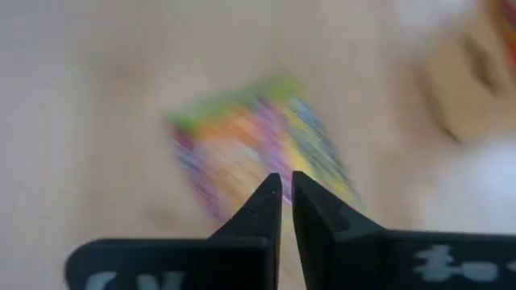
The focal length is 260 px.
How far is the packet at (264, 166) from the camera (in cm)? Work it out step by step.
True size ≈ 12.4 cm
Opposite edges: (198, 199), (327, 136)
Size in pixels = sqrt((327 - 198)^2 + (199 - 136)^2) = 144 px
Distance = focal length * true size / size in pixels = 260 * 12.4 / 144 = 22.4 cm
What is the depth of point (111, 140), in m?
0.189
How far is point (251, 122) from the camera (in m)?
0.222
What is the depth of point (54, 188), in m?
0.171
